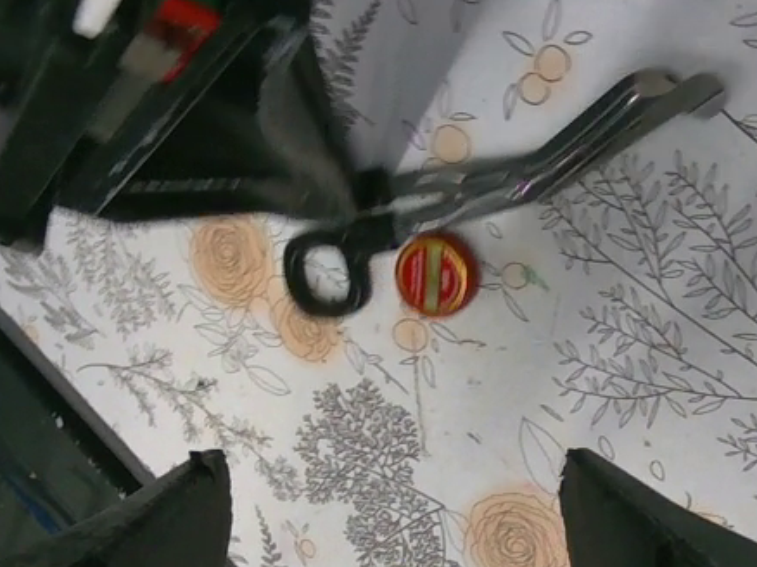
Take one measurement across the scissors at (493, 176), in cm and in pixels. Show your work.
Physical size: about 14.0 cm
Opposite edges: (289, 290), (675, 77)
Apparent size = sqrt((675 - 289)^2 + (290 - 77)^2) = 441 px
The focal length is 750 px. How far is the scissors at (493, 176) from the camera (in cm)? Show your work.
Depth = focal length * physical size / apparent size = 750 * 14.0 / 441 = 23.8 cm
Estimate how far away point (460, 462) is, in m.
0.25
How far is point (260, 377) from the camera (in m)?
0.28
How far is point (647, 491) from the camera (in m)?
0.12
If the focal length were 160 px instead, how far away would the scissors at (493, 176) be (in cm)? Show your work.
Depth = focal length * physical size / apparent size = 160 * 14.0 / 441 = 5.1 cm
